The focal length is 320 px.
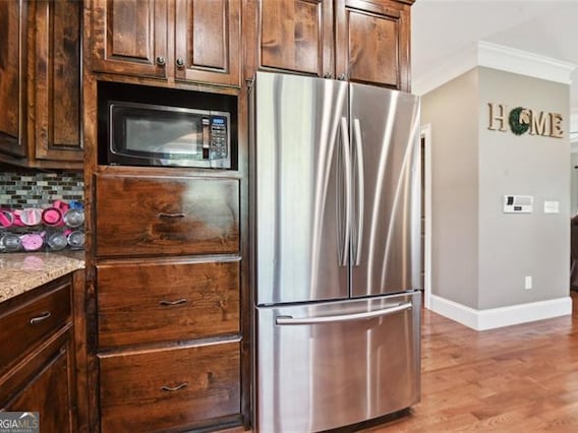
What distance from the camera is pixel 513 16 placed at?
2.44m

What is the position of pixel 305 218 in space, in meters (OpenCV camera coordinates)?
(0.08, 0.01, 1.47)

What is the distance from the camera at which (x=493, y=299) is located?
3006mm

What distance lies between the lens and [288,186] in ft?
4.76

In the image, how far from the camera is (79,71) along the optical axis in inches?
64.1

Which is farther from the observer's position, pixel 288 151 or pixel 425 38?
pixel 425 38

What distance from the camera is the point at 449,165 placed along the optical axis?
10.8 feet

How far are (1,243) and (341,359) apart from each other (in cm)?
181

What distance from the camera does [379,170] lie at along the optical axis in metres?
1.56

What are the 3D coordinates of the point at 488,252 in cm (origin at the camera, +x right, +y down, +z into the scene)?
(193, 35, 297)

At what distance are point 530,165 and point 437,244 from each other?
122 cm

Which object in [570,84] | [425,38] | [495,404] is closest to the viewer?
[495,404]

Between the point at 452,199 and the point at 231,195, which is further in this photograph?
the point at 452,199

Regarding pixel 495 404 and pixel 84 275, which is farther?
pixel 495 404

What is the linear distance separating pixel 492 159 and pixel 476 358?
5.99ft

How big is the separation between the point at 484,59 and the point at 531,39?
38 centimetres

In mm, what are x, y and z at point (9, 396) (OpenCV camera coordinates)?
(-810, 526, 954)

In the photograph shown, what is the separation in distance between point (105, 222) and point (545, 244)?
3926 mm

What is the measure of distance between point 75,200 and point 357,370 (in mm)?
1820

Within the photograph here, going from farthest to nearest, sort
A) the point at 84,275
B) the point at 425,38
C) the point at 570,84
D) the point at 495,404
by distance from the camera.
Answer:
the point at 570,84 → the point at 425,38 → the point at 495,404 → the point at 84,275

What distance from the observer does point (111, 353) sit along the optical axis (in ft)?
4.75

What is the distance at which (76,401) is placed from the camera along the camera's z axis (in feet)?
4.65

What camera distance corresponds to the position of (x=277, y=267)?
4.73ft
